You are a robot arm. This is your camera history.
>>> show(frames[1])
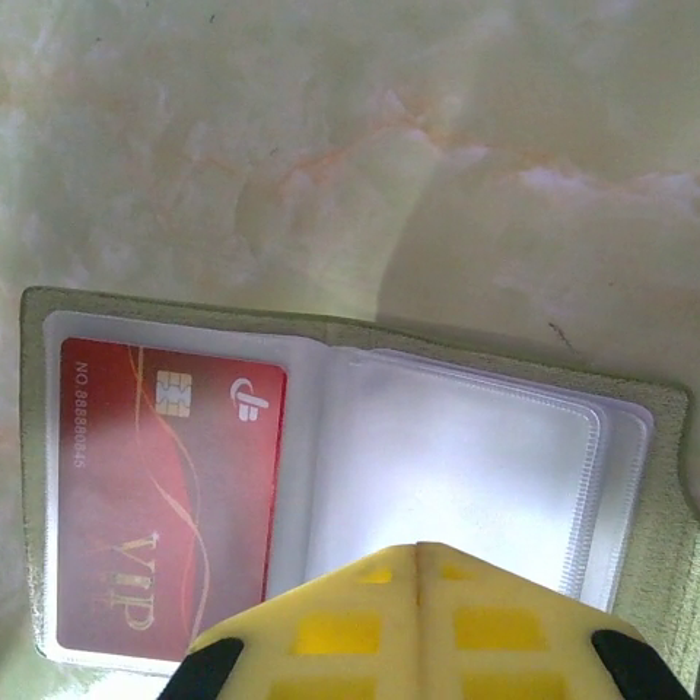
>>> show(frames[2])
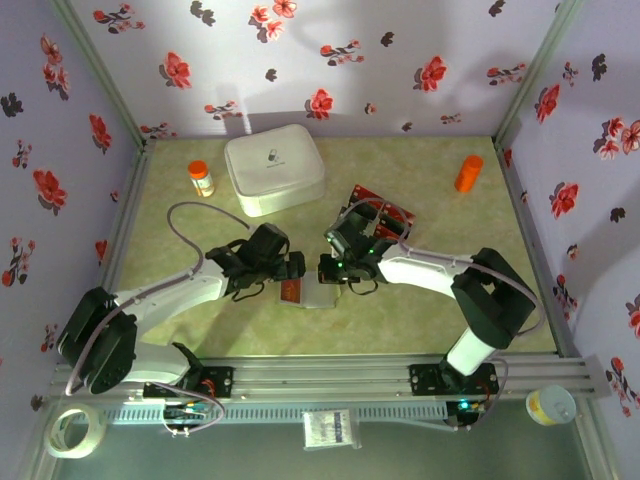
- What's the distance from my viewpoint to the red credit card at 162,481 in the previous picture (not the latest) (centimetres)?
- Close to 14.2 centimeters.
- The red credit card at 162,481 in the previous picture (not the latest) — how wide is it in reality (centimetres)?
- I'd estimate 5.4 centimeters.
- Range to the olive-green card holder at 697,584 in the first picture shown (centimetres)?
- Close to 11.4 centimeters.
